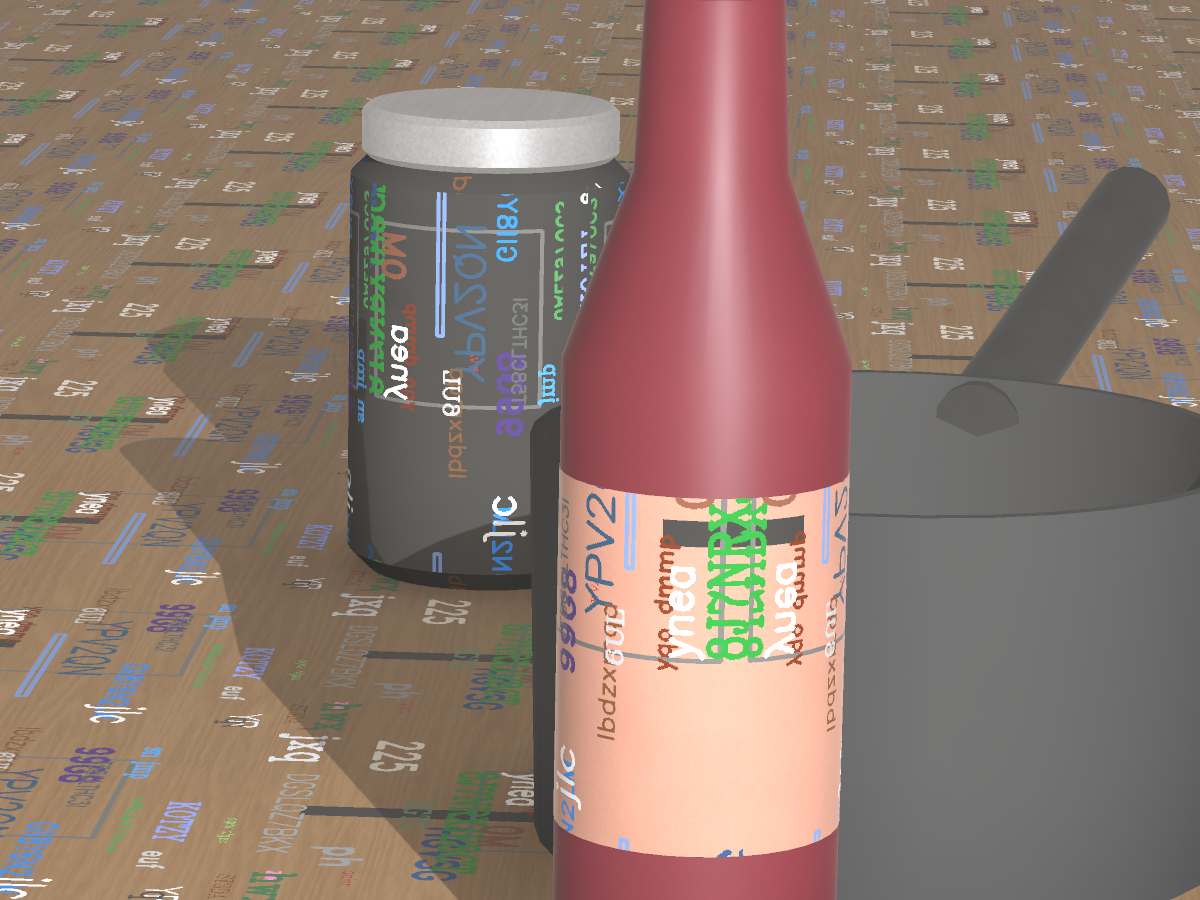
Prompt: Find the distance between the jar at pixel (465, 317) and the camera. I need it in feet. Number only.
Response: 4.5

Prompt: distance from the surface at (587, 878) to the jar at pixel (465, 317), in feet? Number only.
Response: 1.3

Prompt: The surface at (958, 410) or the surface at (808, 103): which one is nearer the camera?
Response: surface at (958, 410)

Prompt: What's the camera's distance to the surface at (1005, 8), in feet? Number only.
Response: 9.3

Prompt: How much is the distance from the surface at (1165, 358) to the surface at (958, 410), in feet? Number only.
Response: 1.8

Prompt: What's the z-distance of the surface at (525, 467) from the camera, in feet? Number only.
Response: 4.5

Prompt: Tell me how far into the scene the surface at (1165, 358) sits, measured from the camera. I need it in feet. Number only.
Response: 5.8

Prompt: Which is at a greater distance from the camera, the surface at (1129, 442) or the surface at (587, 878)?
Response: surface at (1129, 442)

